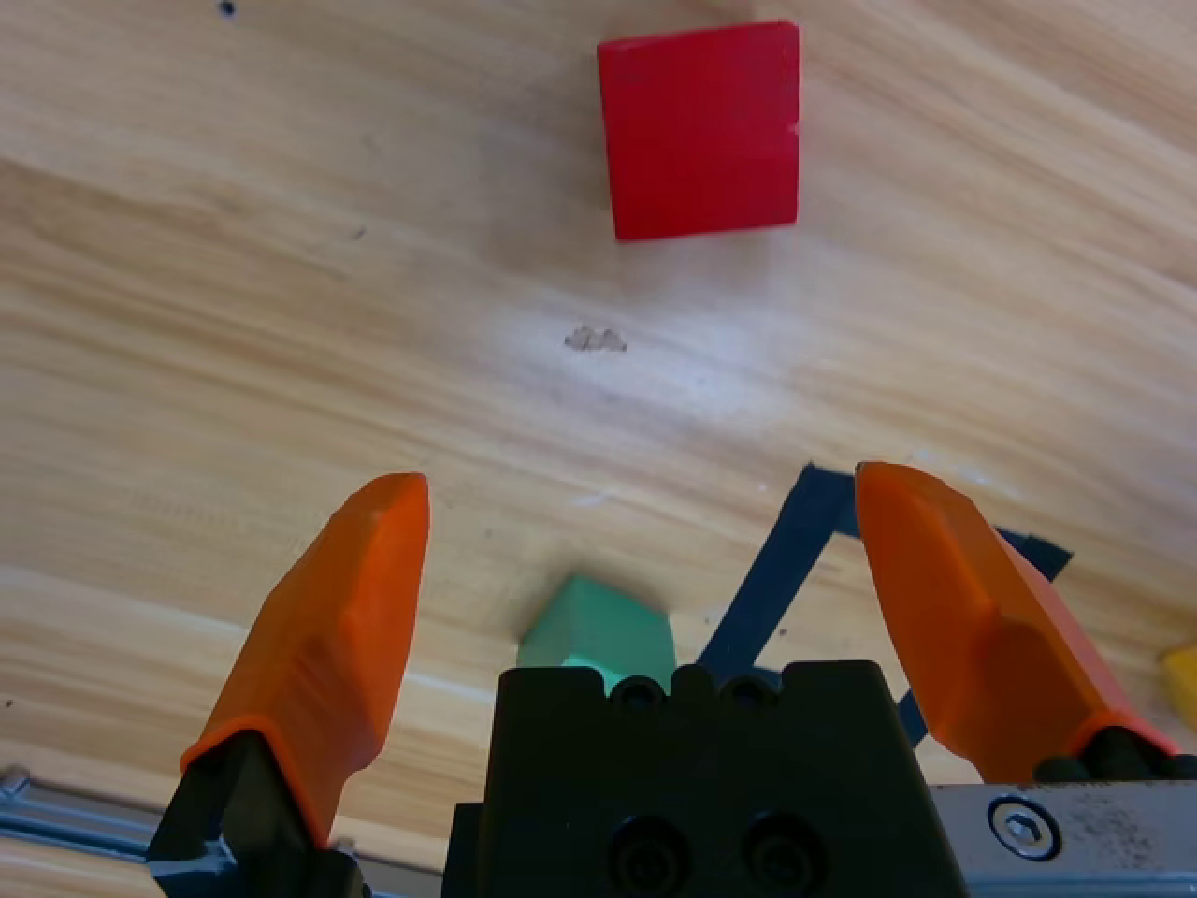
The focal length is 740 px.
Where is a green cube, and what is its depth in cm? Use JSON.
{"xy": [599, 633], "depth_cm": 23.3}
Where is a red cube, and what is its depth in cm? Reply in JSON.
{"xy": [700, 128], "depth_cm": 15.1}
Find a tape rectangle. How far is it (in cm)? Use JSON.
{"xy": [786, 562], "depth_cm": 25.1}
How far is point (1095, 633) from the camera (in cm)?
26.6
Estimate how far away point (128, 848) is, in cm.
30.0
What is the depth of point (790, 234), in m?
0.201
